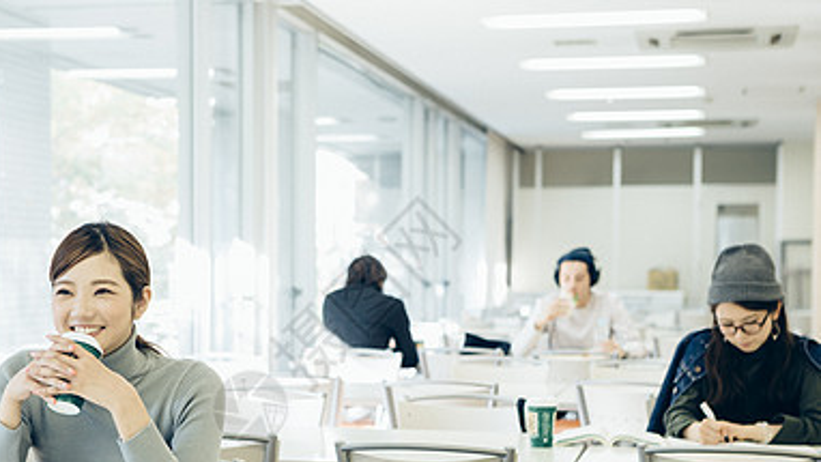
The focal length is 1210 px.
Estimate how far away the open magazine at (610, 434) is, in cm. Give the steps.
Edge pixels: (554, 439), (665, 439)
Physical span ≈ 30.9 cm
Span in pixels = 665 - 554 = 111 px
Depth = focal length * physical span / span in pixels = 1210 * 30.9 / 111 = 336.8 cm
